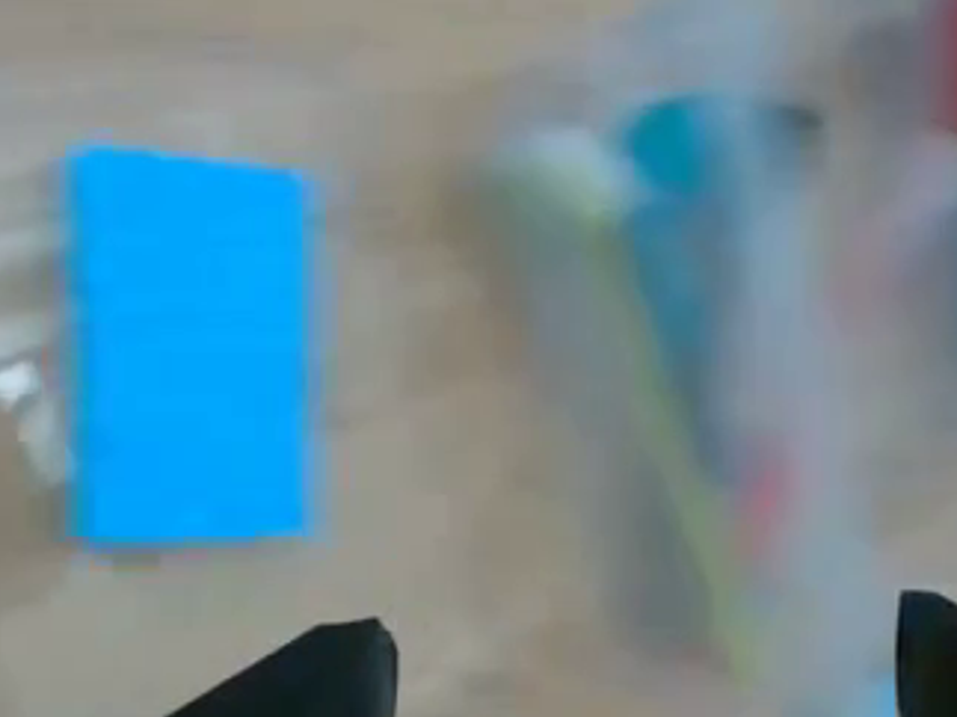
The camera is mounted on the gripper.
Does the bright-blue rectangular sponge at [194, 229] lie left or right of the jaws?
left
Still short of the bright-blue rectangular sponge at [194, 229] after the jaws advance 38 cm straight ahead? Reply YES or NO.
NO
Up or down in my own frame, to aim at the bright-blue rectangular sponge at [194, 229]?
up
